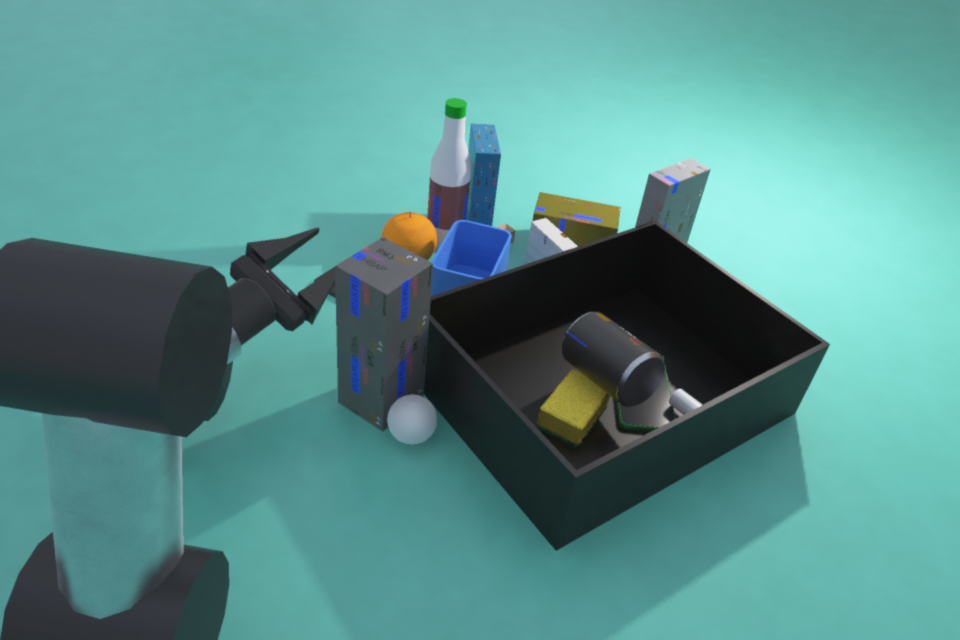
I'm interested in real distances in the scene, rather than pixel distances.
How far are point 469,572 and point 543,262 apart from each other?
1.338 ft

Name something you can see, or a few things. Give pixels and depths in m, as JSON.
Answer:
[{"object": "ball", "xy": [412, 419], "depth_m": 0.890}, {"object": "bottle", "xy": [450, 172], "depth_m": 1.144}]

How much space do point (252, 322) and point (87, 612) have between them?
41.9 centimetres

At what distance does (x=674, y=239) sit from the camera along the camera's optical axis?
110.4 centimetres

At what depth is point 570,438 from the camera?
938mm

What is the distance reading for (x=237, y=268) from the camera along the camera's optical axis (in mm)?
913

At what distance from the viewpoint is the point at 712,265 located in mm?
1061

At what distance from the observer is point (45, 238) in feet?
3.81

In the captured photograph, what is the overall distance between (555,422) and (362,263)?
0.967 ft

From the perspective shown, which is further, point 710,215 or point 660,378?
point 710,215

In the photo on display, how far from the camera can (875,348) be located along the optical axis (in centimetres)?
115.0

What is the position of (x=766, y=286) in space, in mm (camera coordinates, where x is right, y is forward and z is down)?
(446, 1244, -52)

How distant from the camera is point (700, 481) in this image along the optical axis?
92.6cm

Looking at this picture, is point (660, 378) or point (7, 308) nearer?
point (7, 308)

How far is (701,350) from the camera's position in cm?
110.4

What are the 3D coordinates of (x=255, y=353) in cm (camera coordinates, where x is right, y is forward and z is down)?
(-28.6, 101.8, 4.3)

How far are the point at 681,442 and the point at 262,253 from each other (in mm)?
518

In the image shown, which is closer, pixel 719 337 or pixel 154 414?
pixel 154 414
